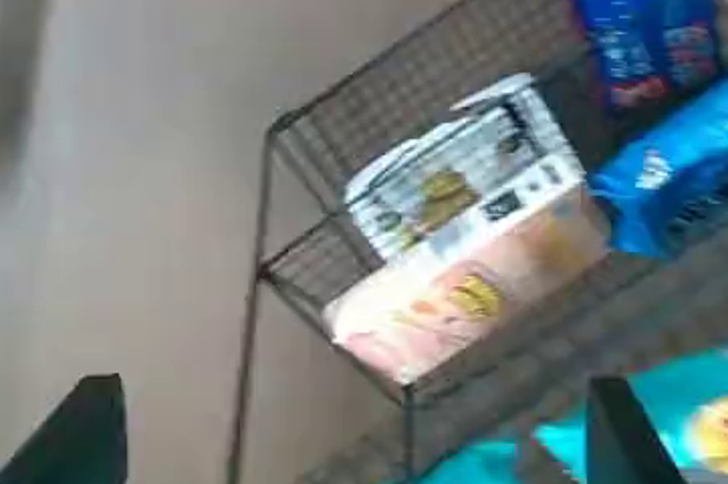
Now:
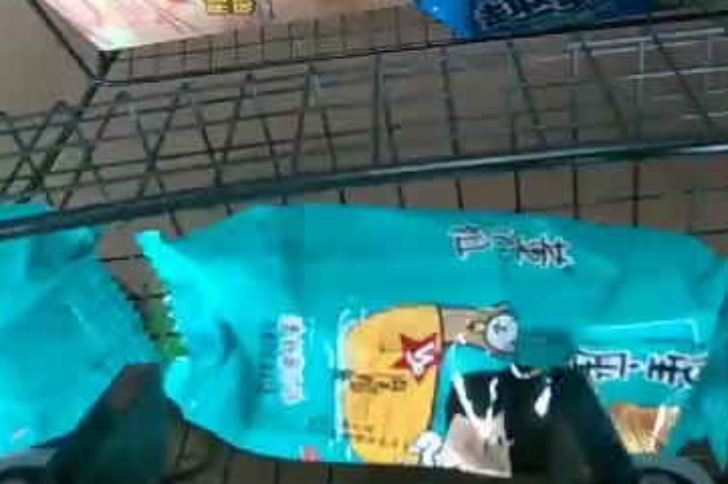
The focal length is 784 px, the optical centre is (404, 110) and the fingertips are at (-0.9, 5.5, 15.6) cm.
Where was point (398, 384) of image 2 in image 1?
out of view
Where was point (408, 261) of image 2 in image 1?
[701, 381]
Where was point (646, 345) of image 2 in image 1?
out of view
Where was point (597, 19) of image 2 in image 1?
out of view
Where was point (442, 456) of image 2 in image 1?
out of view
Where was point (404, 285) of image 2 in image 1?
[706, 394]
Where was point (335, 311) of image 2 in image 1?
[676, 423]
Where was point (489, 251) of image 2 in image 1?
out of view
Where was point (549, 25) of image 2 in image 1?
[721, 219]
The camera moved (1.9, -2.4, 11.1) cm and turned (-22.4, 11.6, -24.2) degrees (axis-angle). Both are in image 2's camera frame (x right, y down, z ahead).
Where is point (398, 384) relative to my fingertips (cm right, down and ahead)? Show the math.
Match in image 1: out of view, so can't triangulate
Estimated depth ≈ 14.4 cm
Right of the camera = (x - centre x) * depth / focal length = (398 - 404) * 14.4 / 784 = -0.1 cm
Down from the camera = (y - centre y) * depth / focal length = (384 - 110) * 14.4 / 784 = 5.0 cm
From the fingertips = (right, down, depth) - fingertips = (-0.1, 5.0, 14.4) - (-0.9, 5.5, 15.6) = (0.8, -0.5, -1.2) cm
Between the fingers? yes
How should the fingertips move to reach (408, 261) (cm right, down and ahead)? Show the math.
Match in image 1: (701, 381)
Lens distortion: small
With the camera's turn undone = (701, 381) rotated by (22.4, -11.6, 24.2) degrees = (459, 122)
Shift in y = 122 - 261 = -139 px
Pixels from centre = 122 - 110 = 12 px
Depth = (focal length * move down - pixels from centre * move ahead) / shift = (784 * (-2.4) - 12 * 11.1) / (-139) = (-1881.6 - 133.2) / (-139) = -2014.8 / (-139) = 14.5 cm
Right of the camera = (x - centre x) * depth / focal length = (408 - 404) * 14.5 / 784 = 0.1 cm
Down from the camera = (y - centre y) * depth / focal length = (261 - 110) * 14.5 / 784 = 2.8 cm
From the fingertips = (right, down, depth) - fingertips = (0.1, 2.8, 14.5) - (-0.9, 5.5, 15.6) = (1.0, -2.7, -1.1) cm
Between the fingers? no
